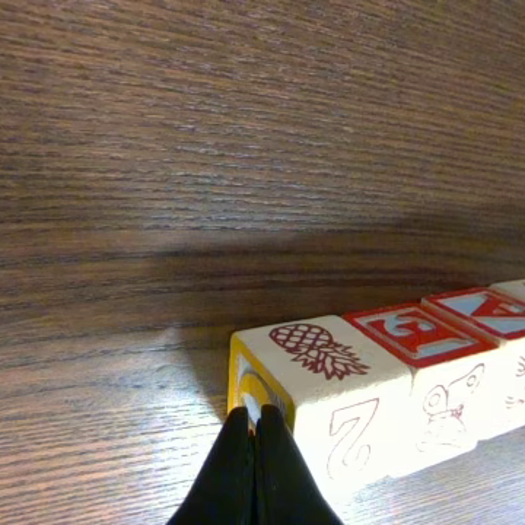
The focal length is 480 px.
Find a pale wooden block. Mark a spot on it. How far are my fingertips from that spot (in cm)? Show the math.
Where the fingertips would meet: pixel (255, 431), depth ≈ 9.5 cm
Pale wooden block: pixel (308, 366), depth ≈ 10.2 cm
Forward = object depth − fingertip depth = 10.2 − 9.5 = 0.7 cm
Right of the fingertips ≈ 1.1 cm
Down from the fingertips ≈ -1.2 cm
Distance = √(forward² + right² + down²) = √(0.7² + 1.1² + (-1.2)²) = 1.8 cm
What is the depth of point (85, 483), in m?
0.11
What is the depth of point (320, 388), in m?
0.10
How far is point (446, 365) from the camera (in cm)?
10.7
